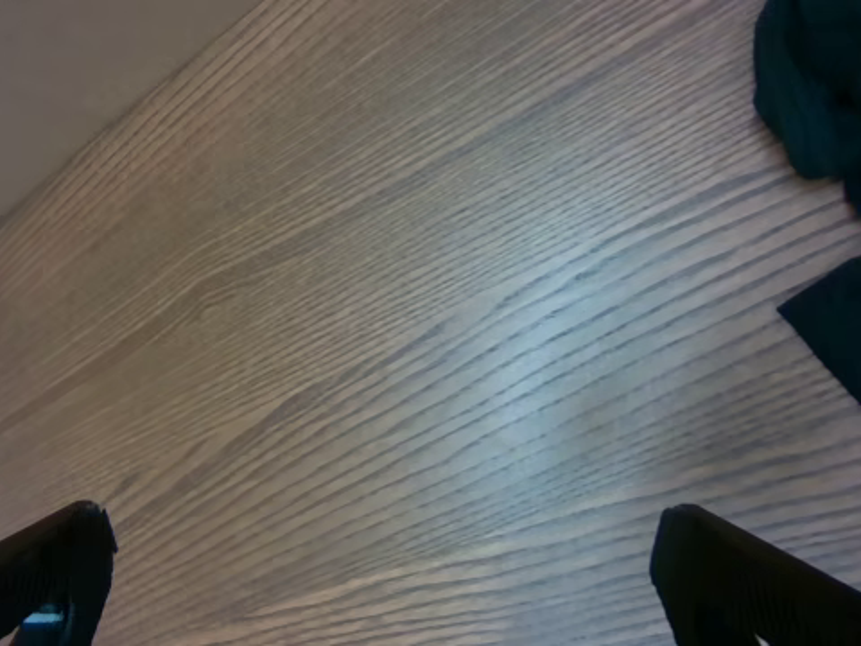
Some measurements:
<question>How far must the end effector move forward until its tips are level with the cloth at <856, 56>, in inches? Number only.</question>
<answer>8</answer>
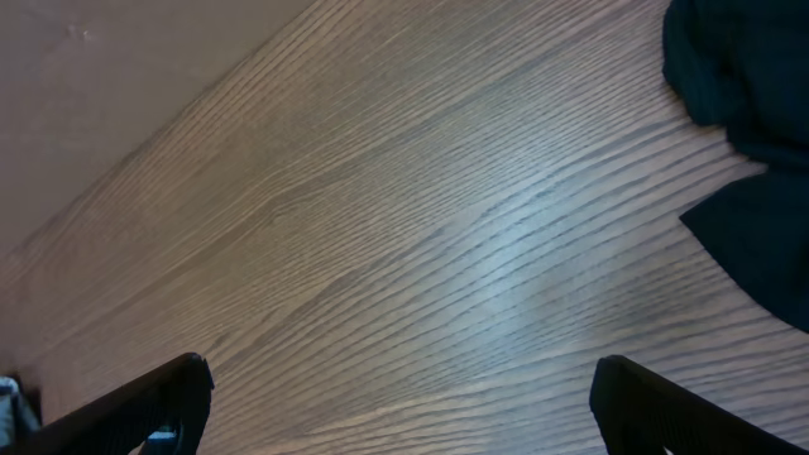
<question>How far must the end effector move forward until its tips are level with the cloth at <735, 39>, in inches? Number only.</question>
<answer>8</answer>
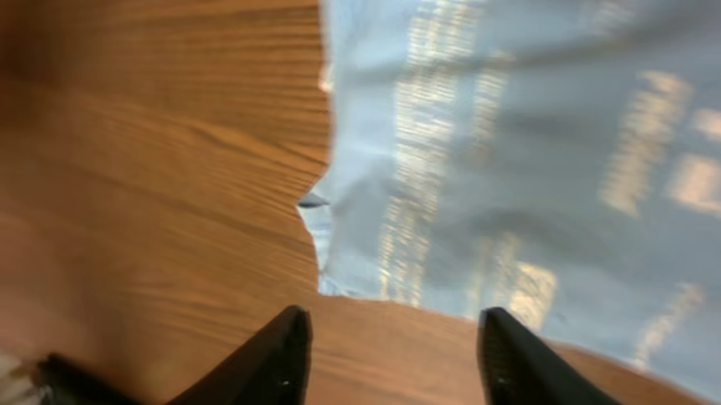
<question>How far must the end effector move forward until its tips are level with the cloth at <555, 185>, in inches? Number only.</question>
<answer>5</answer>
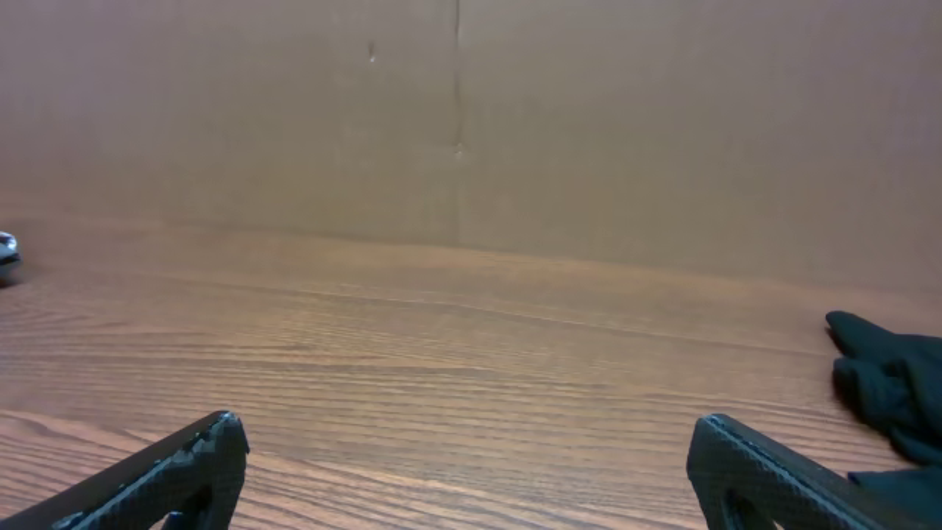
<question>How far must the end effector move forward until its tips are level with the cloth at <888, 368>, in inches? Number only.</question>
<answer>9</answer>
